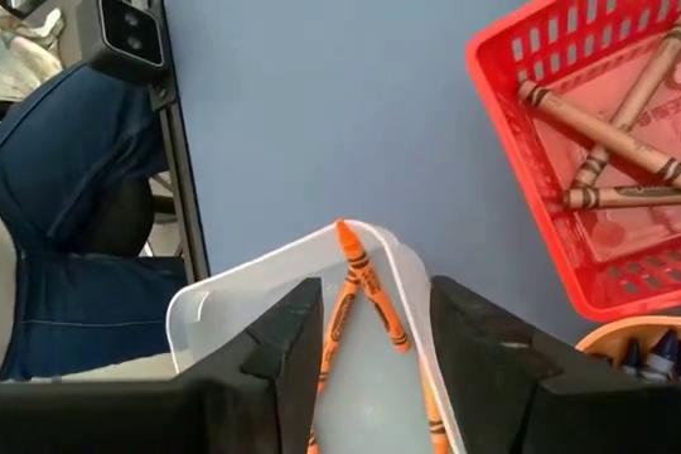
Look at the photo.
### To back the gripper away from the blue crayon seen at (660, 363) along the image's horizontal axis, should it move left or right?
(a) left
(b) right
(a)

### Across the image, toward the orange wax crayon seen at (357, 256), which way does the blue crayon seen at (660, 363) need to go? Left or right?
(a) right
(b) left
(b)

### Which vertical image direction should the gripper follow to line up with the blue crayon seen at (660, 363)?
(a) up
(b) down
(b)

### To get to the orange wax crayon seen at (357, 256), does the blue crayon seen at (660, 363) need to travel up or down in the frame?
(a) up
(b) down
(a)

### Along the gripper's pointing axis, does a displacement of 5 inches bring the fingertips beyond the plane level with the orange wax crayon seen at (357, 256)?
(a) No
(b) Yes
(b)

